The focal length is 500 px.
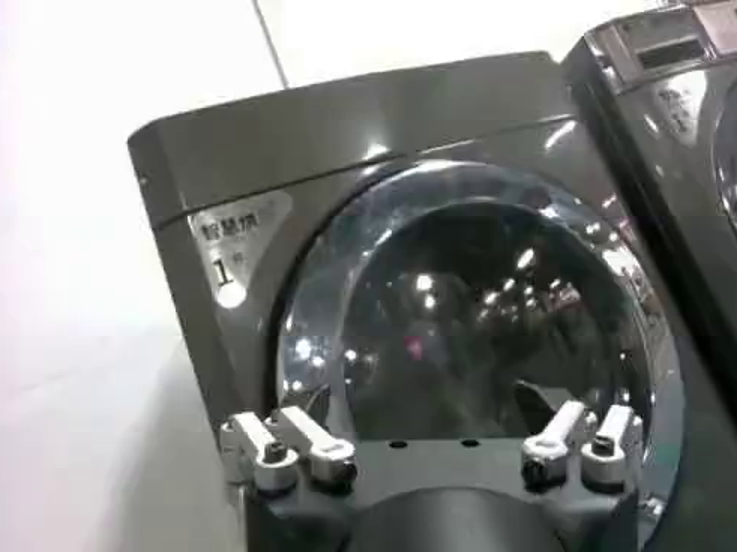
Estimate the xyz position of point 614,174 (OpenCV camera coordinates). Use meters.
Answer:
(0.416, -0.171, 0.808)

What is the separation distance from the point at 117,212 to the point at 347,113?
35.50 inches

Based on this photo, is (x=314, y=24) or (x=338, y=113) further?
(x=314, y=24)

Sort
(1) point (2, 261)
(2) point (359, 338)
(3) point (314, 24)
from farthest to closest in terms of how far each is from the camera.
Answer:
(3) point (314, 24) > (1) point (2, 261) > (2) point (359, 338)

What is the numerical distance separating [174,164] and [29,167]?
0.953m

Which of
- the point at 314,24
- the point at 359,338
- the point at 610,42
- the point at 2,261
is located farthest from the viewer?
the point at 314,24

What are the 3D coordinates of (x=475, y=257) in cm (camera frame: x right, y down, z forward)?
(14.6, -2.5, 66.4)

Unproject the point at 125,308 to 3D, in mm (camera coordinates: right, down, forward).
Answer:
(-595, 80, 1254)

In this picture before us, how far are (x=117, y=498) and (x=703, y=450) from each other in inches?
44.80

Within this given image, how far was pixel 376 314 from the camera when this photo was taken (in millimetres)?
623

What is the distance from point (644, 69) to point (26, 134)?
4.795ft

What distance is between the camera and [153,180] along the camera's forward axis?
62.7cm

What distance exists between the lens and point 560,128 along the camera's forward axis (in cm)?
75.3

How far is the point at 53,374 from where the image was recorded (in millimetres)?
1171

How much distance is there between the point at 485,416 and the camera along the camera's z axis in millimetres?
620

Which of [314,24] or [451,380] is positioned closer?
[451,380]

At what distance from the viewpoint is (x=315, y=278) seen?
59.0 centimetres

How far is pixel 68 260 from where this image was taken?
4.134ft

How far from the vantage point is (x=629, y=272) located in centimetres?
64.3

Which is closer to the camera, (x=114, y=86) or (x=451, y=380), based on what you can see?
(x=451, y=380)

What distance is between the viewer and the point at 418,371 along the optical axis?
2.047ft

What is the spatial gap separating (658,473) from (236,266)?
0.566 m

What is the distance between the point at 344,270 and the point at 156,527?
87.6 cm
